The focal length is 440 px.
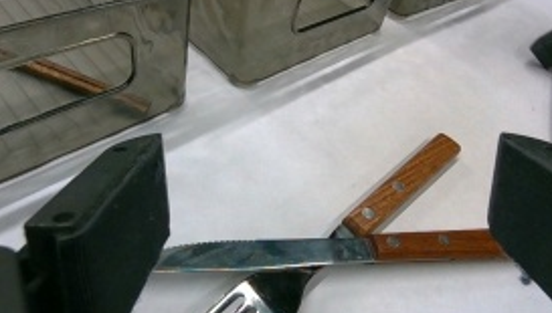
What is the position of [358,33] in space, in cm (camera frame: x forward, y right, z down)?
(32.3, 6.3, -9.3)

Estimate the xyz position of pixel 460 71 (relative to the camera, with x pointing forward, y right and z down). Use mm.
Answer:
(329, 143, -66)

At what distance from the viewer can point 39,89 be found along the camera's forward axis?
0.783ft

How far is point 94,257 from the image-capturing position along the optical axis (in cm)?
6.9

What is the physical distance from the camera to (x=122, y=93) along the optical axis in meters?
0.21

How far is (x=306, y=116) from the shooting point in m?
0.27

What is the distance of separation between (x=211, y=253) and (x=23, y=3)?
221mm

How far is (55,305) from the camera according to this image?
7.0 cm

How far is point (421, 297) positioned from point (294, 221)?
6.7 cm

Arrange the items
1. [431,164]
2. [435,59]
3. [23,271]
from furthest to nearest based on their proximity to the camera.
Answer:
[435,59] → [431,164] → [23,271]

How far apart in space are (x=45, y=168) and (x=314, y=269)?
13.3cm

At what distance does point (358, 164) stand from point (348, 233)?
5.1 cm

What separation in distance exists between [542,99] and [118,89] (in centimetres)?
30.3

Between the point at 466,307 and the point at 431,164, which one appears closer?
the point at 466,307

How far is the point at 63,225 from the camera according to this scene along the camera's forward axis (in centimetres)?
6.6

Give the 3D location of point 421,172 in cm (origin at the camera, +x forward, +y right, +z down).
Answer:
(23.7, 8.0, 0.9)

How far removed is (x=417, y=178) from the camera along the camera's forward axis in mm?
234

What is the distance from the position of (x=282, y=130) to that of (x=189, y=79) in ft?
0.22

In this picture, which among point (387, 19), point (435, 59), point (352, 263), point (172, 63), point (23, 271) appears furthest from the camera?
point (387, 19)

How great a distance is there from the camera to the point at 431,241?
0.20 m

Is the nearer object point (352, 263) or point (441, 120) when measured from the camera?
point (352, 263)

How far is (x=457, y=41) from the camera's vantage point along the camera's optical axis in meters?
0.36

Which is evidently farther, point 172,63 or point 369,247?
point 172,63
